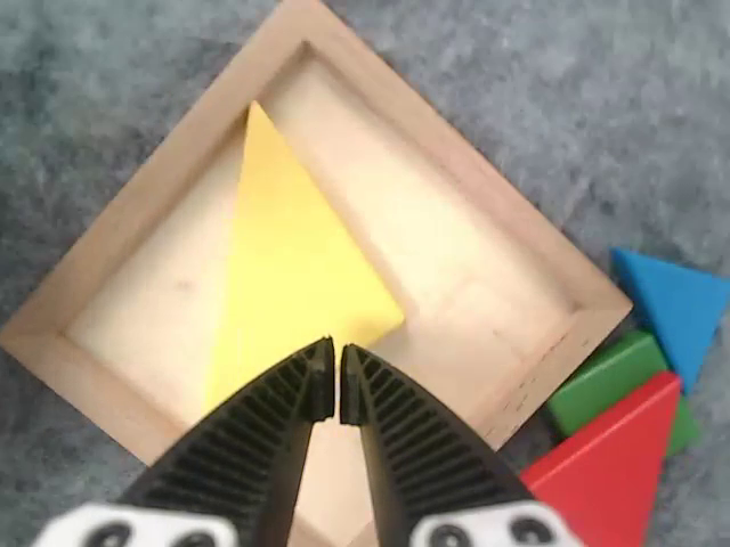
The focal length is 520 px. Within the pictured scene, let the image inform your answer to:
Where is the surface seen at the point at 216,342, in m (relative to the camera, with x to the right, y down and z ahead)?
(-0.041, 0.021, 0.147)

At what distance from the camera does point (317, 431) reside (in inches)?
6.03

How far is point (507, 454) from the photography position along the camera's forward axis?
160 millimetres

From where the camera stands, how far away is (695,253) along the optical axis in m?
0.155

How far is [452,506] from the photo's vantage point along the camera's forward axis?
0.078 m

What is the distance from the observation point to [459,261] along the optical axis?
14.9cm

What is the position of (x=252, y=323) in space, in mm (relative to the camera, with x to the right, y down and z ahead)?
(-30, 16, 145)

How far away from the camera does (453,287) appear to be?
0.492 ft

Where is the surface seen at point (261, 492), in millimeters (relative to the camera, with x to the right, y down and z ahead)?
(-15, 35, 81)

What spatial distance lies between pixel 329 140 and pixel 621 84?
0.085m

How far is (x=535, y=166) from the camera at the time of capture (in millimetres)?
151

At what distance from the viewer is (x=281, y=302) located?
0.475ft

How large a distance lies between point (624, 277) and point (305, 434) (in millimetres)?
104

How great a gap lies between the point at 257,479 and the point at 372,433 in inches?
0.86

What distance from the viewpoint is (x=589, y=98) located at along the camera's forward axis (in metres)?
0.149

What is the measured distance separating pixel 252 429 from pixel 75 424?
91 mm

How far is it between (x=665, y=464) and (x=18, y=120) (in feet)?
0.709

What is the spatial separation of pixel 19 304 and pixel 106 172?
4.5 cm
